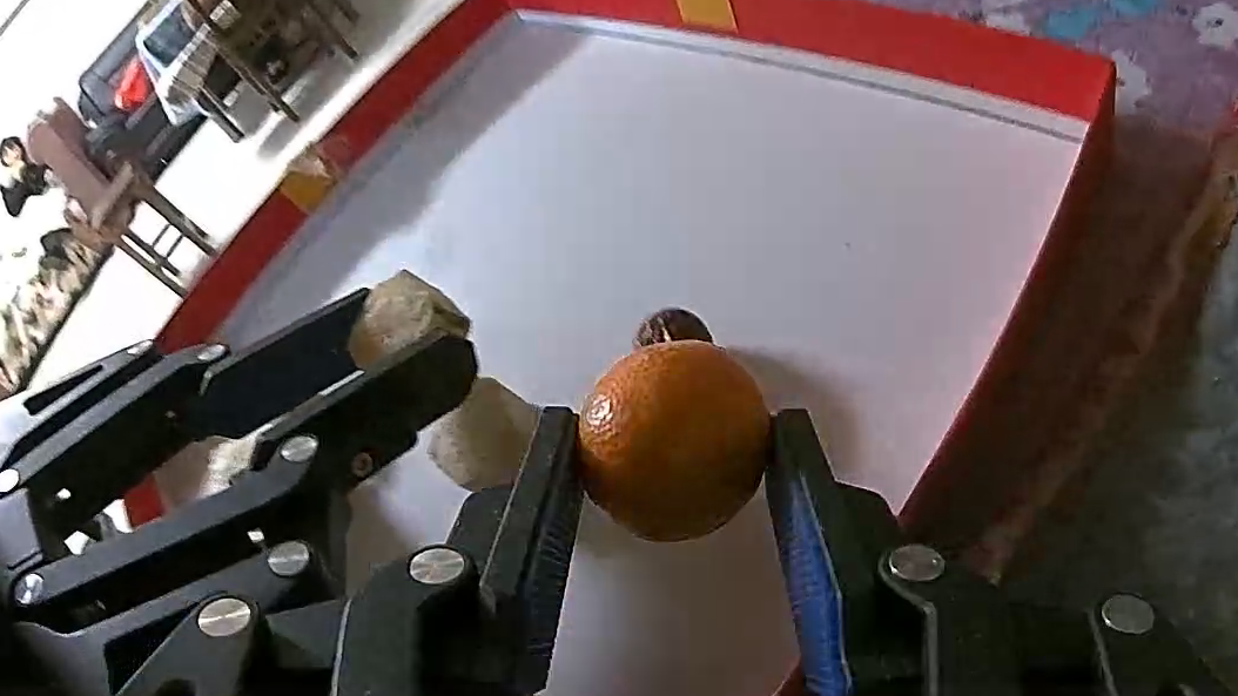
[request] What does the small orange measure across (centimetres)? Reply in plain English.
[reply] Best guess: 3.2 cm.
